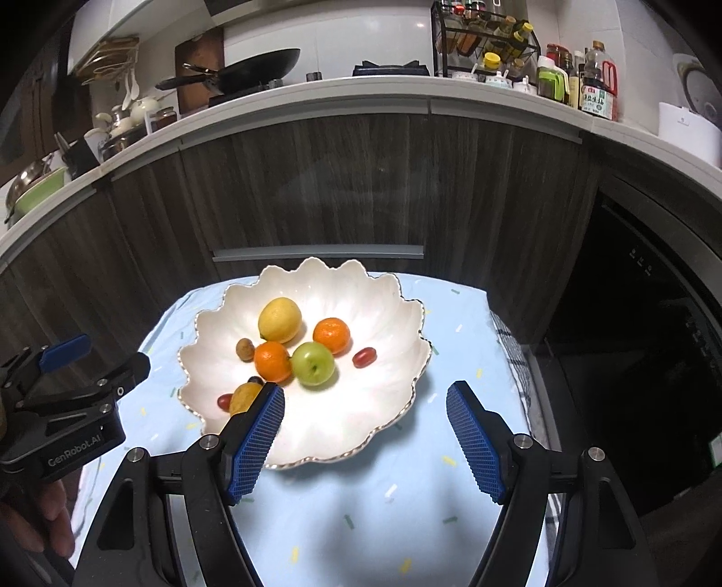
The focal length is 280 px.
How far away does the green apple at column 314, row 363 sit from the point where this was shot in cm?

The green apple at column 314, row 363 has a depth from the camera of 28.3 cm.

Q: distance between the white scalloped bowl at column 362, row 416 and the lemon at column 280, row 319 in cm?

Taking depth into account, the white scalloped bowl at column 362, row 416 and the lemon at column 280, row 319 are 14.9 cm apart.

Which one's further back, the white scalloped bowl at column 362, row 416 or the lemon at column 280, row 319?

Between the white scalloped bowl at column 362, row 416 and the lemon at column 280, row 319, the one lying at greater depth is the lemon.

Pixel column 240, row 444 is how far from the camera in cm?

Seen from the camera, pixel column 240, row 444 lies at a depth of 7.3 cm.

